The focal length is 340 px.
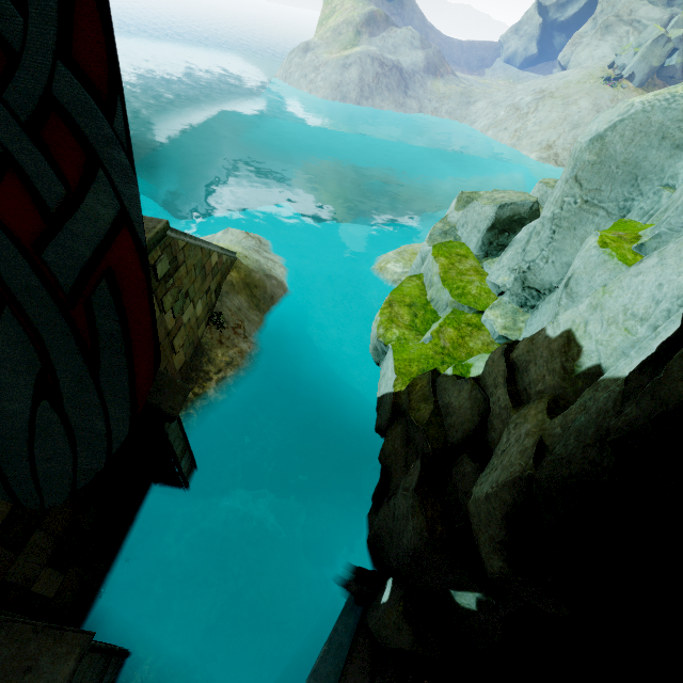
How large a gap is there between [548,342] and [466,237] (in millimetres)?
7780

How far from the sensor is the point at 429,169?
35.1 m

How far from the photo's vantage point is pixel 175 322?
827cm

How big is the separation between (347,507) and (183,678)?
4316 mm

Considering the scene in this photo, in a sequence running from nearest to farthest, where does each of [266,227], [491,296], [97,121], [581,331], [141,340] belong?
1. [97,121]
2. [141,340]
3. [581,331]
4. [491,296]
5. [266,227]

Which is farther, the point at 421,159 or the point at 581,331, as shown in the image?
the point at 421,159

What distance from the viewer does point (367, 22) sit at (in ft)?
141

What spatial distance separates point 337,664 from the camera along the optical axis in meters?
6.16

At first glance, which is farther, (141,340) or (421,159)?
(421,159)

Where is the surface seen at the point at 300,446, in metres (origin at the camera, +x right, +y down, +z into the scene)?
(-1.15, 2.95, 9.59)

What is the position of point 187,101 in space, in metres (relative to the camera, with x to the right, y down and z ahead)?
(-23.11, -35.91, 51.19)

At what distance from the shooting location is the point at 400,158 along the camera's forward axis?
36.7 metres

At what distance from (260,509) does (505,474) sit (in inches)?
256

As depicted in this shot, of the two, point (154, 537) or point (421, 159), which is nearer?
point (154, 537)

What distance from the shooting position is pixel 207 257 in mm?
9578

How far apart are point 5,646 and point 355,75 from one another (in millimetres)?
49844

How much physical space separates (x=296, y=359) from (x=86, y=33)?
1051 centimetres

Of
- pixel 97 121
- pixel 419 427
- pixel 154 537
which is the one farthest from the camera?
pixel 154 537

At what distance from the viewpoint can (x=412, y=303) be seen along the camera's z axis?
1002 cm

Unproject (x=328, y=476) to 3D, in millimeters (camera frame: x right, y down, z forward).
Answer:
(-358, 3620, 9156)

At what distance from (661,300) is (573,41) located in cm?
6107

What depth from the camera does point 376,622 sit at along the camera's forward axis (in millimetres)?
5512

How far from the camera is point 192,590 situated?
7020 millimetres
